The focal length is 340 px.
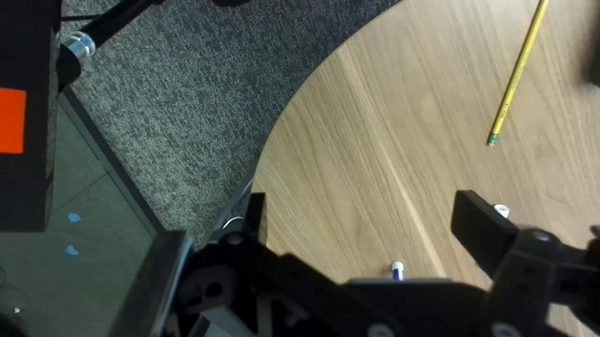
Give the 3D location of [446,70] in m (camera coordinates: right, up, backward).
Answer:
(0.185, 0.125, -0.435)

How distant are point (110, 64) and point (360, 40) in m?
1.172

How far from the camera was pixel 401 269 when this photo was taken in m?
0.579

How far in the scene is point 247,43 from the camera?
1159 millimetres

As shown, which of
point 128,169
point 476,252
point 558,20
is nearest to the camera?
point 476,252

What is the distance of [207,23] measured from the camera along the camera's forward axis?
114.7 centimetres

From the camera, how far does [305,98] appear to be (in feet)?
1.610

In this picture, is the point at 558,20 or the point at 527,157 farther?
the point at 527,157

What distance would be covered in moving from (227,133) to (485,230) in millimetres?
1262

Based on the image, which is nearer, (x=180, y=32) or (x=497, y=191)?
(x=497, y=191)

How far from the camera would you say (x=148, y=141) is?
141.6cm

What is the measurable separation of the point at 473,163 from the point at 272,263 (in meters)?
0.464

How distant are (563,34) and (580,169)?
0.601ft

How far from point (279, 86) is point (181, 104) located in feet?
1.284

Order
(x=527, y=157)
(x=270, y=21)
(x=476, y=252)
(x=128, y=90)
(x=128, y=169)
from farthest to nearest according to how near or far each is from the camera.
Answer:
(x=128, y=169)
(x=128, y=90)
(x=270, y=21)
(x=527, y=157)
(x=476, y=252)

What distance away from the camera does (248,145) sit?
1.347 m

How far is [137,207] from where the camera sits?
4.931ft

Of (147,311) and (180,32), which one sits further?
(180,32)

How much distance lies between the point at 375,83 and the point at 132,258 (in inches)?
61.09

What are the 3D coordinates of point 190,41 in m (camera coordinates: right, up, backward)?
(-0.377, 0.443, -1.185)

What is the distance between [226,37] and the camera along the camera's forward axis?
3.806ft

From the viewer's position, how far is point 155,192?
1548mm

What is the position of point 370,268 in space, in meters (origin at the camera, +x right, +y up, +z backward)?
(0.124, -0.174, -0.606)
